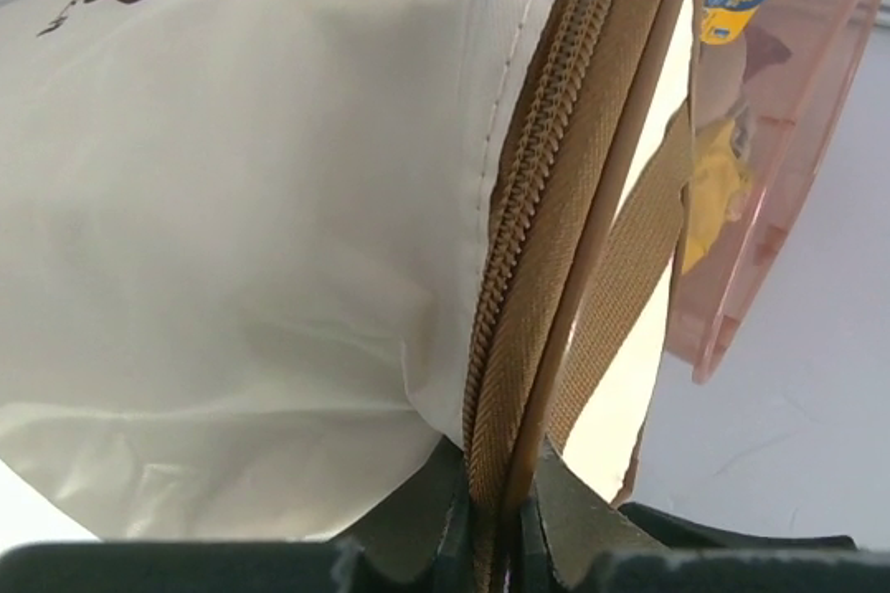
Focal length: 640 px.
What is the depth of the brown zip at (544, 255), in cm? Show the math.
Physical span ≈ 1.5 cm
Edges: (491, 239), (591, 269)
Apparent span = √((591 − 491)² + (269 − 239)²) = 104 px
Distance = focal length × physical span / apparent span = 640 × 1.5 / 104 = 9.2 cm
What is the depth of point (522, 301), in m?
0.089
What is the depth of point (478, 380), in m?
0.094
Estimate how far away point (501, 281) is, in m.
0.090
